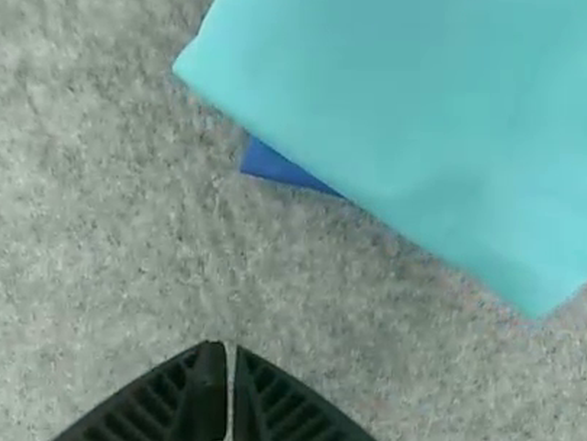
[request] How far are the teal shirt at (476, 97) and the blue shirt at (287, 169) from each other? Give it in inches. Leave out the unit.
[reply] 2.6
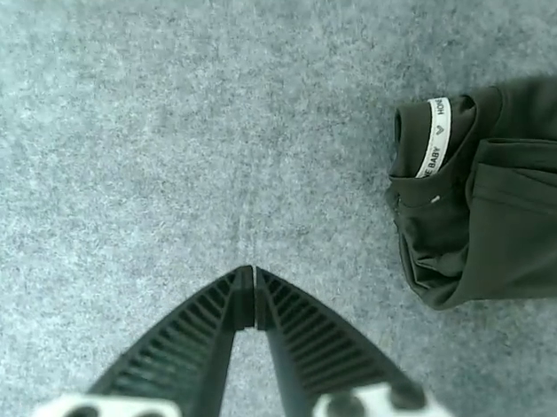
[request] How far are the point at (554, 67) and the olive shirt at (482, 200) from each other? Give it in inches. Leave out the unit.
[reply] 4.0
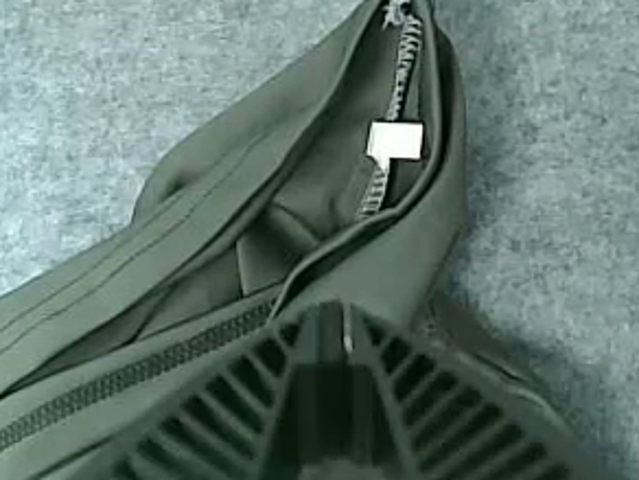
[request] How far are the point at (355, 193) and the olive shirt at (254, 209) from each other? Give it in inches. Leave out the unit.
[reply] 1.2
